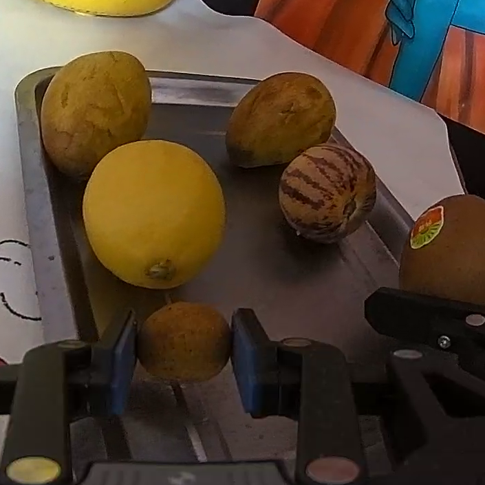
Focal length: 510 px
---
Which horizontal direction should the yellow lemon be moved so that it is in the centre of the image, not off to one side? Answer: right
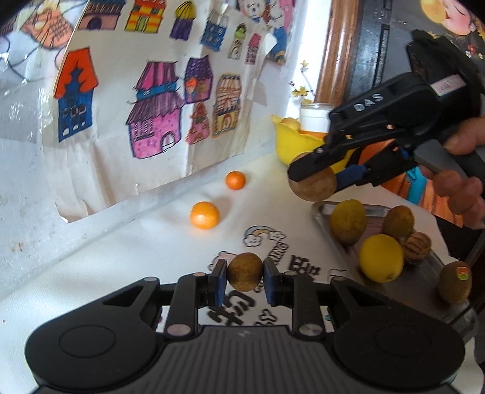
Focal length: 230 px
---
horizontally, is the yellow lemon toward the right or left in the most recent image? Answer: right
